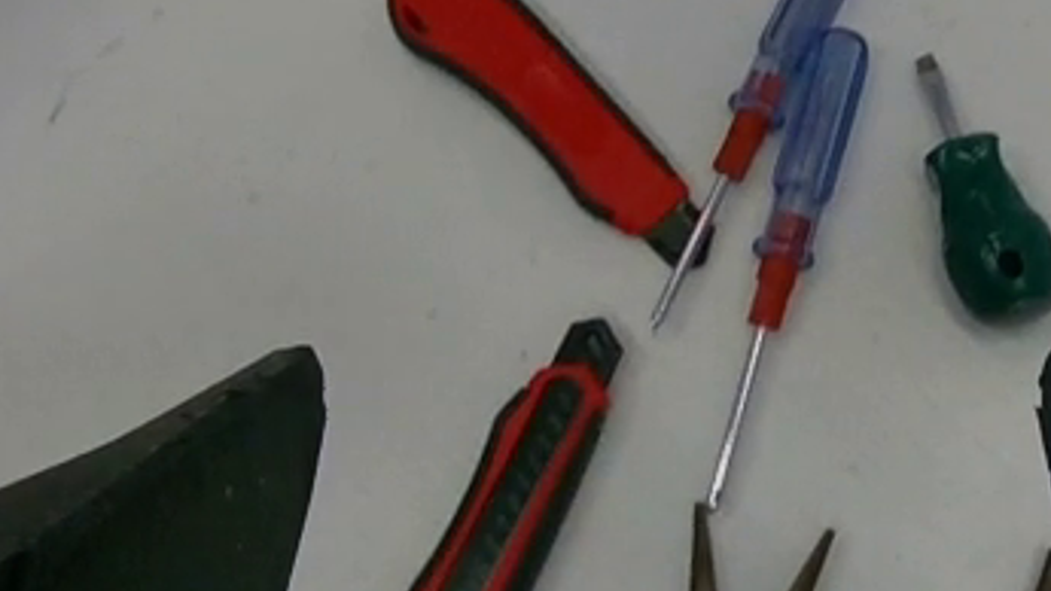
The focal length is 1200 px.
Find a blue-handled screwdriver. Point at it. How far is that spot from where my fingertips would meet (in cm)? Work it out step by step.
Where the fingertips would meet: at (675, 383), depth ≈ 14.9 cm
Blue-handled screwdriver: at (830, 80), depth ≈ 39.6 cm
Ahead = object depth − fingertip depth = 39.6 − 14.9 = 24.7 cm
Right of the fingertips ≈ 4.8 cm
Down from the fingertips ≈ -6.1 cm
Straight-line distance = √(ahead² + right² + down²) = √(24.7² + 4.8² + (-6.1)²) = 25.9 cm
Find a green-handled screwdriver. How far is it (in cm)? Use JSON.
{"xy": [997, 245], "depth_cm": 35.7}
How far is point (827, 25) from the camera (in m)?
0.41
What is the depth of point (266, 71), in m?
0.45
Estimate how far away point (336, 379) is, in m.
0.41
